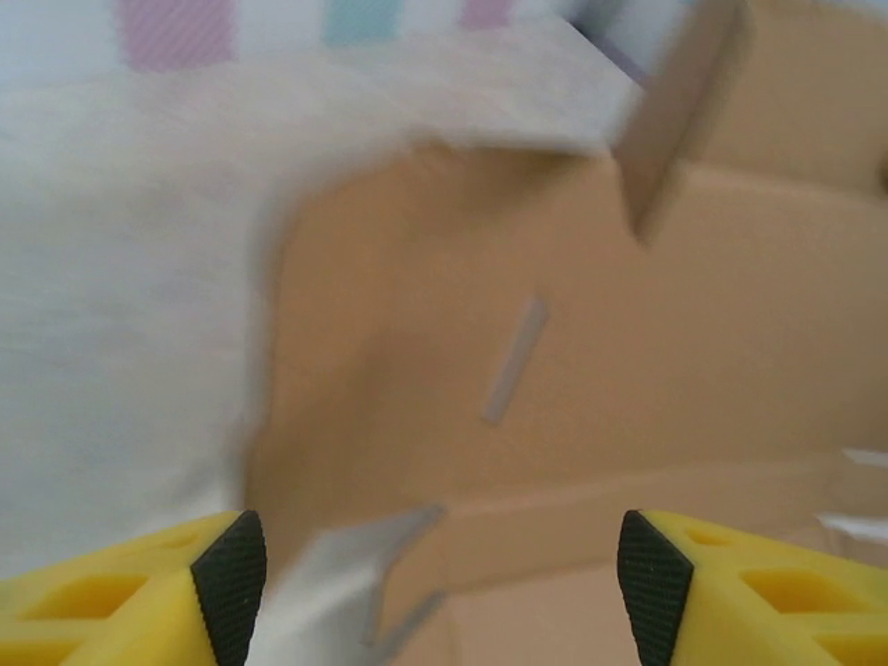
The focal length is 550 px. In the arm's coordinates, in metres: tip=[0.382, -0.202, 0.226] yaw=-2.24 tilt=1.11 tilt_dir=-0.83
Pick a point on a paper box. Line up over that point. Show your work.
Paper box: pixel (418, 319)
Where the gripper would land: (306, 659)
Gap right in the picture ≈ 0.007 m
Gap up in the picture ≈ 0.077 m
Picture right, in the arm's axes = (cos(yaw), sin(yaw)) = (cos(-2.24), sin(-2.24)) = (-0.620, -0.784)
Picture up, in the arm's axes = (-sin(yaw), cos(yaw)) = (0.784, -0.620)
Move = gap right × picture right + gap up × picture up = 0.007 × (-0.620, -0.784) + 0.077 × (0.784, -0.620) = (0.056, -0.053) m
New position = tip + move = (0.382, -0.202) + (0.056, -0.053) = (0.438, -0.255) m
Length of the move = √(0.056² + (-0.053)²) = 0.077 m
Lined up already (within 0.02 m)? 0.077 ≥ 0.02, so no
